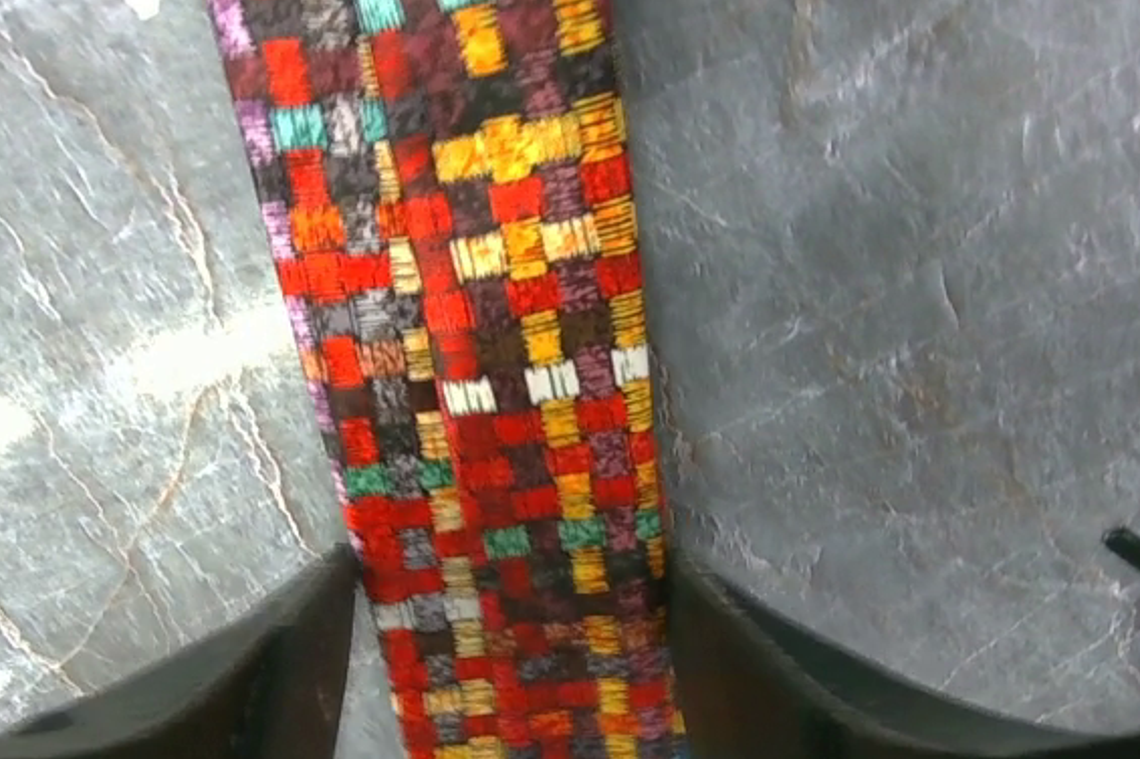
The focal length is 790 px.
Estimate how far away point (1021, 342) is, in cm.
13.2
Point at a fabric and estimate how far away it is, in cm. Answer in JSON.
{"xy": [432, 122], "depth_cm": 10.6}
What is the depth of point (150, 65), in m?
0.117
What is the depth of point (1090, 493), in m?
0.144
